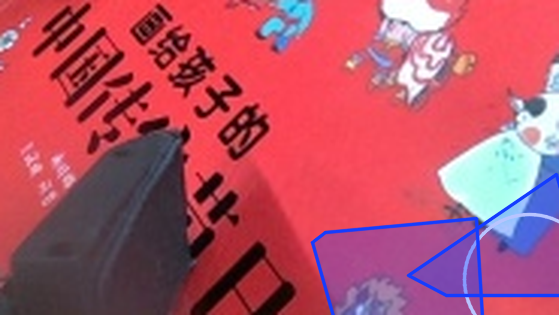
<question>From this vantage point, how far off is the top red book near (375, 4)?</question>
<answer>I'd say 10.2 centimetres.</answer>
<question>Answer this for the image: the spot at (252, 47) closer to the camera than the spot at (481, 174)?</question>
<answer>No.</answer>
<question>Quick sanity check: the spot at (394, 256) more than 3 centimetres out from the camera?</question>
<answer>Yes.</answer>
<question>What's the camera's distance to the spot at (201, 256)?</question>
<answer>It's about 9.3 centimetres away.</answer>
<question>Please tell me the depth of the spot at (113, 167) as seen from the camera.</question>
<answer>The depth is 8.3 centimetres.</answer>
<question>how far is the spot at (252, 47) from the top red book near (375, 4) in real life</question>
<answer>~2.4 centimetres</answer>
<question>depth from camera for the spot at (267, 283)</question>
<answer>Looks like 8.5 centimetres.</answer>
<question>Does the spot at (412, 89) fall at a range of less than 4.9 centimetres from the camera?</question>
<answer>No.</answer>
